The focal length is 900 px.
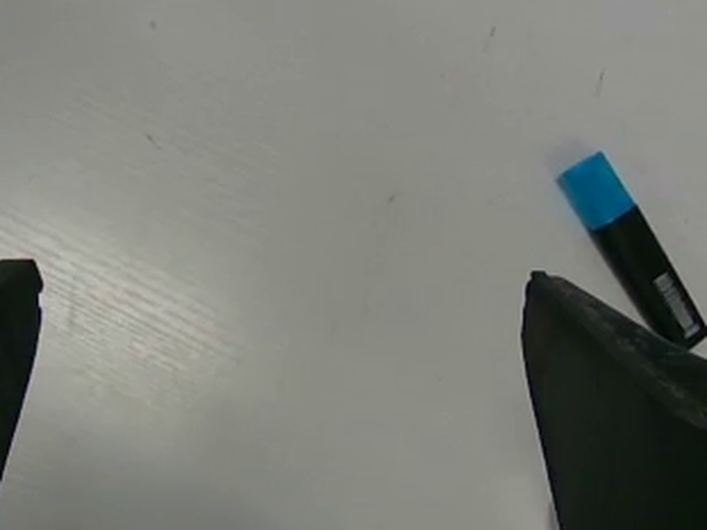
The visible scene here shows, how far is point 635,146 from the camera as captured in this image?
46.6 centimetres

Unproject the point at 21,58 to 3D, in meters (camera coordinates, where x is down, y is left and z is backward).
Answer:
(-0.094, 0.152, -0.394)

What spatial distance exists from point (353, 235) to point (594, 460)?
0.310 meters

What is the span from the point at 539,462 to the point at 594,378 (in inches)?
12.91

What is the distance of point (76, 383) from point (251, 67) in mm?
166

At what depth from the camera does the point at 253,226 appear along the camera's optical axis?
41.0 cm

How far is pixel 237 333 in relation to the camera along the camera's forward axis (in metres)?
0.401

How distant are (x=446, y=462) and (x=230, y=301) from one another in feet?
0.402

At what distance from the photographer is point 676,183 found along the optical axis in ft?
1.539

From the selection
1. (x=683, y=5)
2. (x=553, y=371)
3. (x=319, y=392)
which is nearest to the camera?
(x=553, y=371)

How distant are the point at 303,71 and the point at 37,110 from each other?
0.126 meters

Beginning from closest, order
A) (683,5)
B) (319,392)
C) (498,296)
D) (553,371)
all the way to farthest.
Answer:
(553,371), (319,392), (498,296), (683,5)

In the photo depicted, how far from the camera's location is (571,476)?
12.5 centimetres

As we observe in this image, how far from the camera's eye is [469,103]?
44.7cm

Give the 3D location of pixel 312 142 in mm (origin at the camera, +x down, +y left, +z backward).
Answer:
(-59, 20, -423)

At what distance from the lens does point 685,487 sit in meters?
0.088

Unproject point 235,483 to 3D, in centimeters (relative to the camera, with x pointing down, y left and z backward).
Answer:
(9.3, 5.1, -39.1)

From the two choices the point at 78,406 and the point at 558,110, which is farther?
the point at 558,110

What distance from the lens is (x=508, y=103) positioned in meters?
0.452

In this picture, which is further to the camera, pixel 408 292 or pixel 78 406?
pixel 408 292

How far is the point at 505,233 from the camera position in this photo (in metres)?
0.440

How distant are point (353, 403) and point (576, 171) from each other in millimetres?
157

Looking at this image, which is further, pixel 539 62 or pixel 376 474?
pixel 539 62
